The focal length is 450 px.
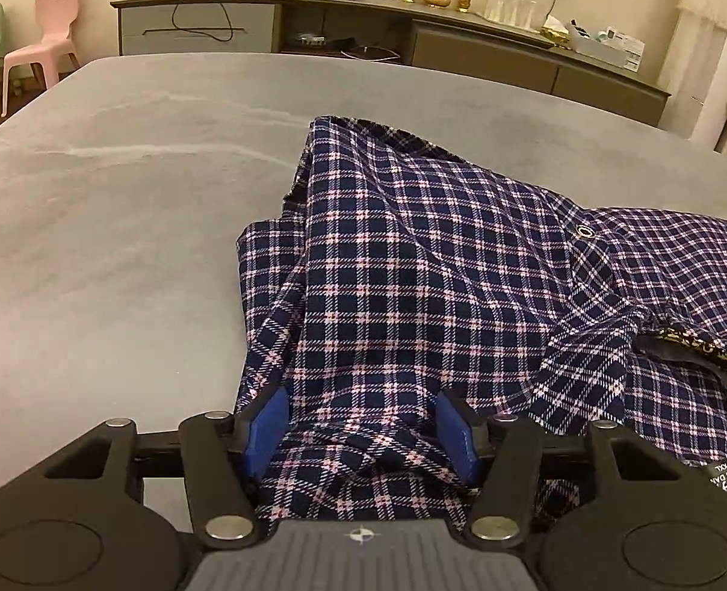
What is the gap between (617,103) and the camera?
156.2cm

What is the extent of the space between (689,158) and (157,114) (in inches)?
29.90

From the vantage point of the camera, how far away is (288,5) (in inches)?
55.39

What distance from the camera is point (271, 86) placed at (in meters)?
0.461

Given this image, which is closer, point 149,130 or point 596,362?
point 596,362

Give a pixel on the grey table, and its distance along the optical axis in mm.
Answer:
(66, 249), 217 mm

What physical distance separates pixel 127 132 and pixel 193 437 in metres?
0.344

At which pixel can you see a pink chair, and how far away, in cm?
[59, 12], 138.5 cm

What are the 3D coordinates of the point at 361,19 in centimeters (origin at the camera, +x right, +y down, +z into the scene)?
(-0.4, -109.4, 155.6)

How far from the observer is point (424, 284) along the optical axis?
6.47 inches

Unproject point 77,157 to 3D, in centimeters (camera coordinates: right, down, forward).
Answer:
(-22.9, -11.0, 29.7)

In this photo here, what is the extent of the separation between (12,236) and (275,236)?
0.586 feet

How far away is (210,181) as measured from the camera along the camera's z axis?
0.938 ft

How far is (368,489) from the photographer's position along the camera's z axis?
5.19 inches

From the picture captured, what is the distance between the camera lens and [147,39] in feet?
4.390

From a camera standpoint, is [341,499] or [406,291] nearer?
[341,499]

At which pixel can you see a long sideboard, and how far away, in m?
(367, 32), 1.596 m

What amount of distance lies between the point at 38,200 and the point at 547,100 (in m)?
0.668

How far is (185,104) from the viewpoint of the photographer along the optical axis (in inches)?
15.52

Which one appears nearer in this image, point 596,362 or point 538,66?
point 596,362
